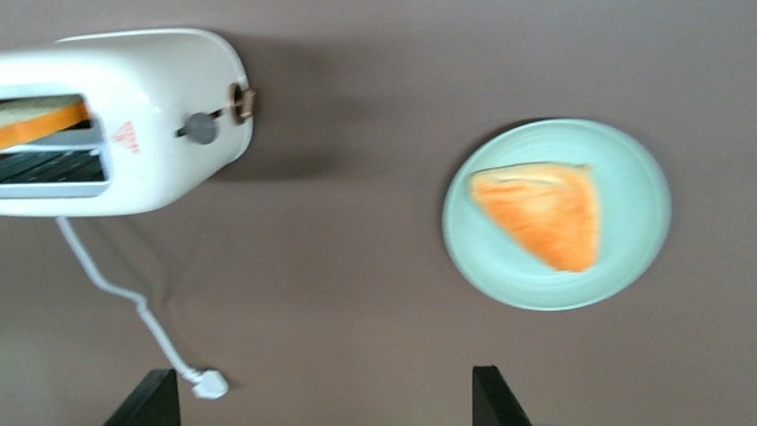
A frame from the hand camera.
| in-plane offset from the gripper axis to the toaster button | left 106 mm, up 72 mm |
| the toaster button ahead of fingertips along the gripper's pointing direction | 219 mm |
